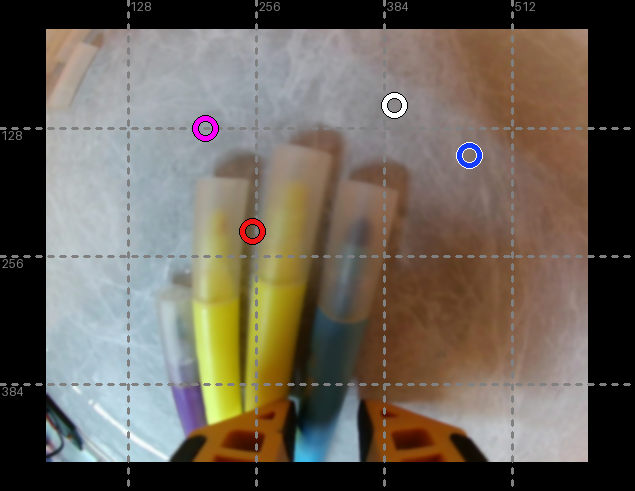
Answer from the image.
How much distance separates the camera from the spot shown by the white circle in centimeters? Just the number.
7.0

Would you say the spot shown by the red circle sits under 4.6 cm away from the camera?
No

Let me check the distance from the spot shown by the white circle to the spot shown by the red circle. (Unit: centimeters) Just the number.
5.6

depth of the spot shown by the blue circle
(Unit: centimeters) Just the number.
7.1

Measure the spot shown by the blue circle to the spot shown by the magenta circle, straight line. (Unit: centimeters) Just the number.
8.1

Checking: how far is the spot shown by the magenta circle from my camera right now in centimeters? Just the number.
7.7

